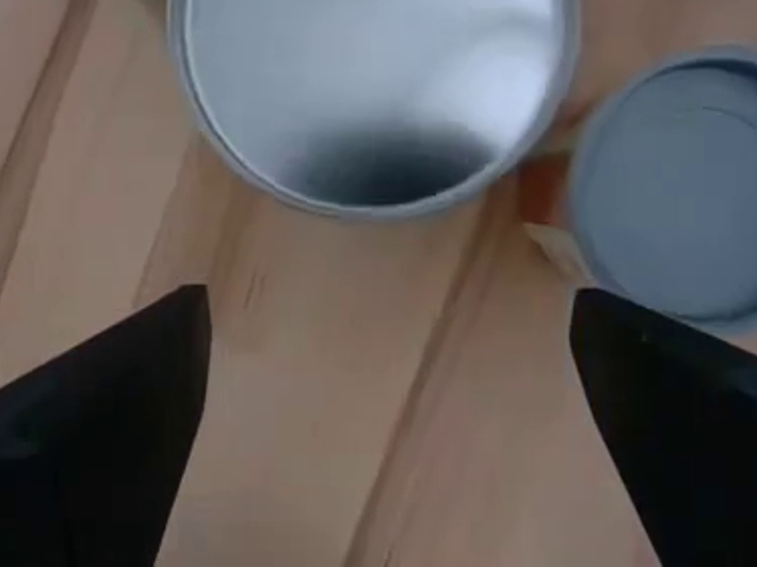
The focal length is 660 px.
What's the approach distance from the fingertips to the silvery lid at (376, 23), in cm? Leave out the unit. 3.6
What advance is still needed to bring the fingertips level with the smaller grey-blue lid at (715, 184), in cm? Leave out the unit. 4.0
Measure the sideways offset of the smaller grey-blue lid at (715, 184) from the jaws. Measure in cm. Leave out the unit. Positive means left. -7.1
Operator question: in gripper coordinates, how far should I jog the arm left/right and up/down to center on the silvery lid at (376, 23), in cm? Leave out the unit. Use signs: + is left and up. (0.4, 4.6)
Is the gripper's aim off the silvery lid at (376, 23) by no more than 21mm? No
